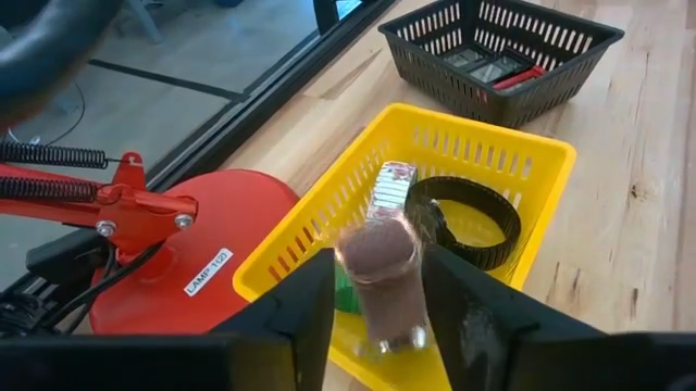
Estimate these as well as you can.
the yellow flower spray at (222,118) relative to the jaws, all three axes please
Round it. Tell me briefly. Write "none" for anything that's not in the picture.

none

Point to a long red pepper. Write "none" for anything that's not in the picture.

none

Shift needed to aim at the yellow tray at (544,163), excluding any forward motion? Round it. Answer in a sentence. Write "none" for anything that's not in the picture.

Aiming the tool tip at the yellow tray at (544,163) without moving forward requires 4 in to the right and 0 in up.

